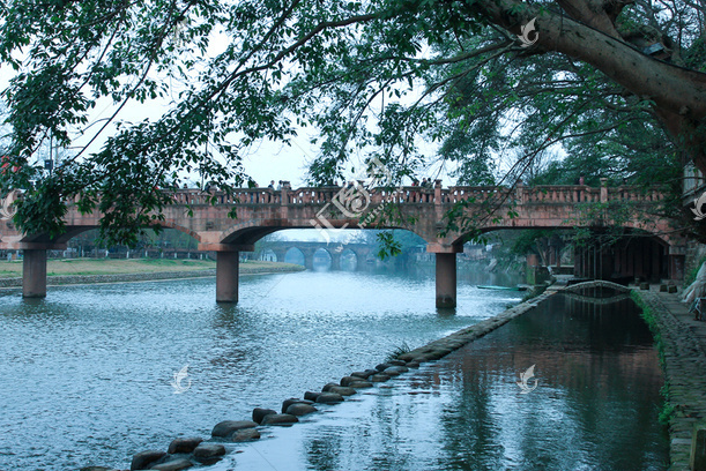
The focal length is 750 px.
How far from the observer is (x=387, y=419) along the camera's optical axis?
904 cm

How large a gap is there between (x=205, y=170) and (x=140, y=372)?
687 cm

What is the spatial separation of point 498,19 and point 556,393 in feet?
17.8

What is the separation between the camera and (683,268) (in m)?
33.7

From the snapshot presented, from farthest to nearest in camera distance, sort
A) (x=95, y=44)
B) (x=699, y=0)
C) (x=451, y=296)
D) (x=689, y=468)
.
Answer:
(x=451, y=296), (x=699, y=0), (x=95, y=44), (x=689, y=468)

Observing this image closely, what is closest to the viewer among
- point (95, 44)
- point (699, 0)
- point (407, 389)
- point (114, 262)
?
point (95, 44)

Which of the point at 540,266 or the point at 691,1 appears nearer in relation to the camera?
the point at 691,1

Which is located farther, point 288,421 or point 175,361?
point 175,361

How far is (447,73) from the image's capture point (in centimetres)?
1408

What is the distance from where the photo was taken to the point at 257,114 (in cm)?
1019

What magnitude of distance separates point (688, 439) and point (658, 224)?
2229 cm

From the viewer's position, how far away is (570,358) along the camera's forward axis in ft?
45.8

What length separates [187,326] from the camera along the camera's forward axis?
2491 cm

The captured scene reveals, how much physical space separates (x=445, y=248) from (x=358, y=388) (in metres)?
19.2

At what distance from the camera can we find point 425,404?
388 inches

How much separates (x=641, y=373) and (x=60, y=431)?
28.6 ft

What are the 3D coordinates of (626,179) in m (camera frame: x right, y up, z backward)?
(9.30, 1.91, -25.20)

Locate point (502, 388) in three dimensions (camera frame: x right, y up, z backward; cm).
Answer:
(217, -222, -1092)

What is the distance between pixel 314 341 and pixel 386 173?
10.8m

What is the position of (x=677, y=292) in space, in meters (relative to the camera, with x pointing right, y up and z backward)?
(12.32, -2.16, -28.33)

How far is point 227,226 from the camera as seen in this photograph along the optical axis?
107 feet

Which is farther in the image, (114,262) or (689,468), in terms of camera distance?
(114,262)

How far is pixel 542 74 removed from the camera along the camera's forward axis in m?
14.7
